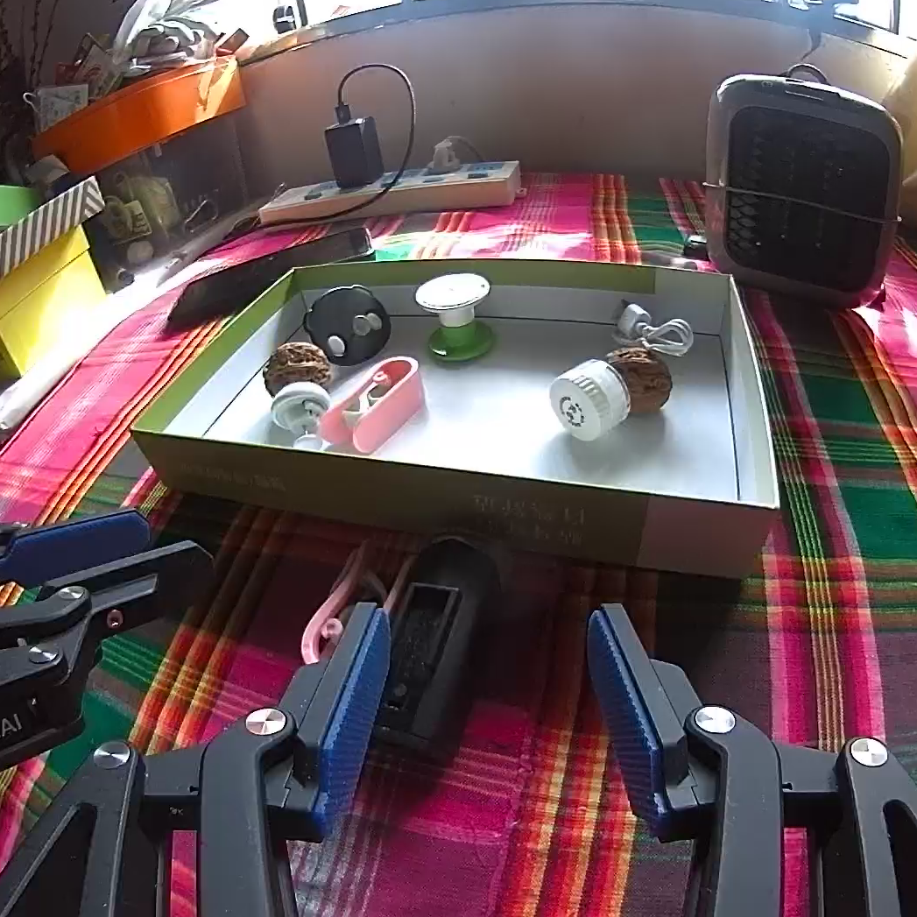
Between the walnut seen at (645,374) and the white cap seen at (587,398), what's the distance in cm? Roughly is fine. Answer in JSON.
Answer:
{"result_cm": 3}
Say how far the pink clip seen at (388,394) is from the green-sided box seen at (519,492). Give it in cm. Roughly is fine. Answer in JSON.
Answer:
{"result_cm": 9}
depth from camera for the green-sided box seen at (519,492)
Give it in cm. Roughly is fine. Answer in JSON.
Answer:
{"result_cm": 15}
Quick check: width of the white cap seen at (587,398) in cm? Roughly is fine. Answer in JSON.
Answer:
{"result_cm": 3}
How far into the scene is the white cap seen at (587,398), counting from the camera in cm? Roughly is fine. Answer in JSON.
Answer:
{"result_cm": 19}
